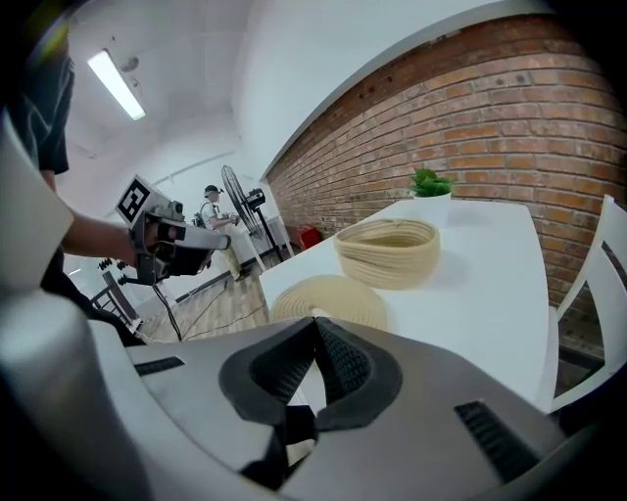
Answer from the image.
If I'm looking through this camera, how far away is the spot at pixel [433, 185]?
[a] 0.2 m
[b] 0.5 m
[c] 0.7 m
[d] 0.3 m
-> d
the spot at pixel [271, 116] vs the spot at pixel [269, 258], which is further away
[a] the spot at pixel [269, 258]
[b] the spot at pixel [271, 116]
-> a
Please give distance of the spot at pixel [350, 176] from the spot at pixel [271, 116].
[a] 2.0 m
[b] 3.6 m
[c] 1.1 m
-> c
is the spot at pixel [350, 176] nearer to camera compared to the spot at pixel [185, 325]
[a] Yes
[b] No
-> a
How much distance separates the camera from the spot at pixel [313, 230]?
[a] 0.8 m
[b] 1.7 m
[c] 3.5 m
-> b
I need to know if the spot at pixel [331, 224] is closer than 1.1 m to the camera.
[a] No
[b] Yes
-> a
